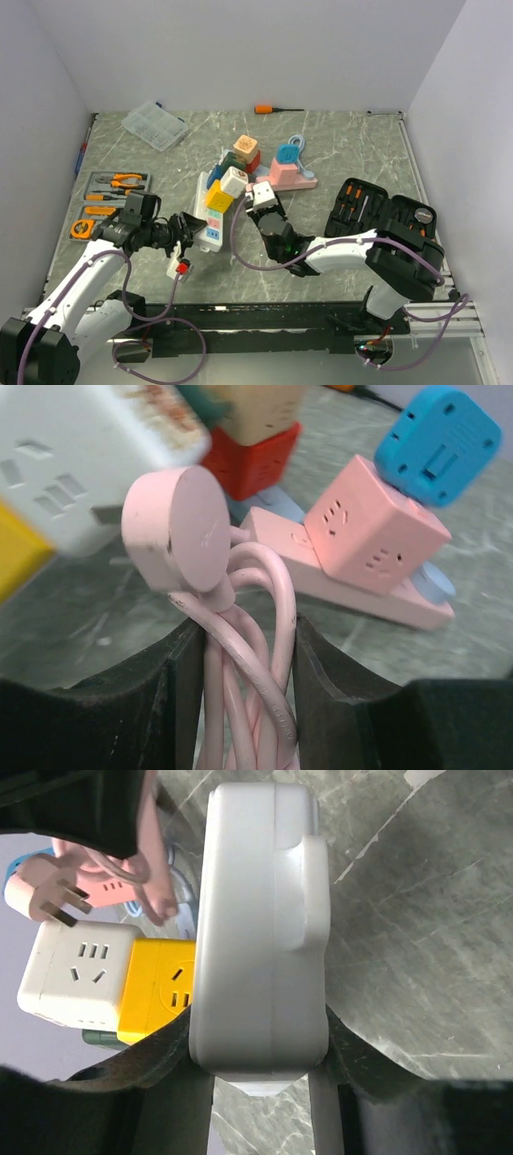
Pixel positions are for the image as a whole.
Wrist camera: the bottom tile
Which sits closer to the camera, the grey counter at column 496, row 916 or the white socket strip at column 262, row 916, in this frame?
The white socket strip
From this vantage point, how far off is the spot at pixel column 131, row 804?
224 millimetres
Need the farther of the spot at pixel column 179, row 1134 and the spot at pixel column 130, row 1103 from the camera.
The spot at pixel column 179, row 1134
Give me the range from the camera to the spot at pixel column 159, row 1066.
85 millimetres
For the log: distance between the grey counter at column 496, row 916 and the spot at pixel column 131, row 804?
201 millimetres
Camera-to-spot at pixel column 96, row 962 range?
227 millimetres
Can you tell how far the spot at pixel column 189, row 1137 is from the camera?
94 millimetres
